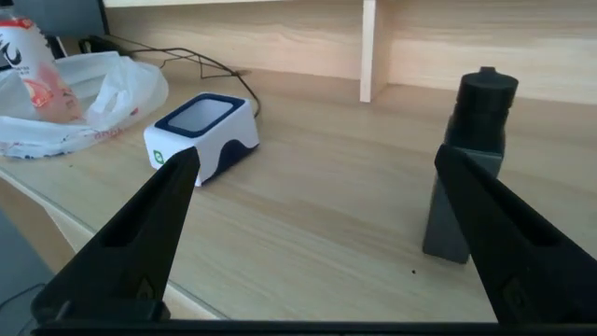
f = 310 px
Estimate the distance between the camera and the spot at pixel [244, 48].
29.3 inches or so.
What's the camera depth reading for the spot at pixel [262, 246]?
The camera is 10.7 inches from the spot at pixel [262, 246].
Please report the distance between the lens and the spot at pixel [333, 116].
18.8 inches.
